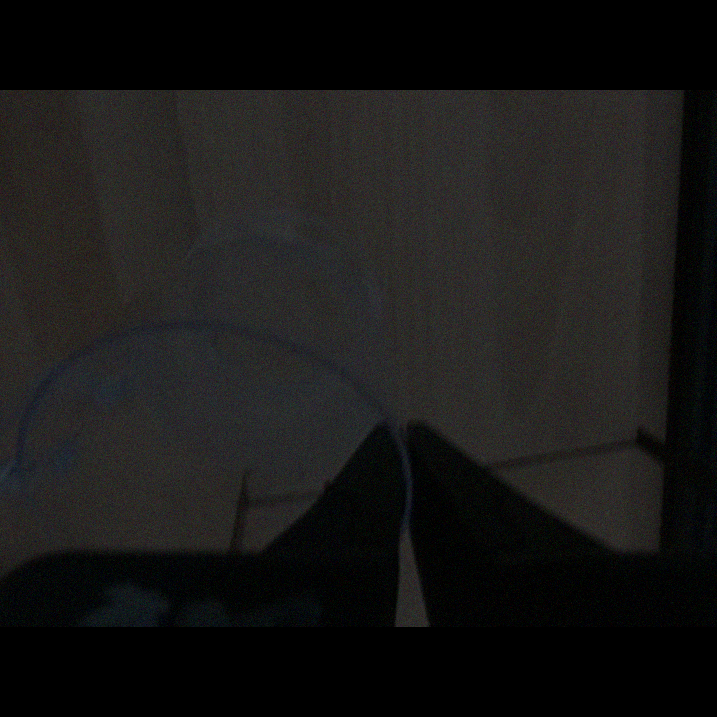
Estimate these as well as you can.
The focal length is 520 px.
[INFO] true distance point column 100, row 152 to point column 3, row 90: 4.8 centimeters.
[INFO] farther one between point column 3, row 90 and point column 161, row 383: Point column 3, row 90.
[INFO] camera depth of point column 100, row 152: 23.9 centimeters.
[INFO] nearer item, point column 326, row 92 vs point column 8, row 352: Point column 326, row 92.
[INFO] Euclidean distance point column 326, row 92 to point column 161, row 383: 14.8 centimeters.
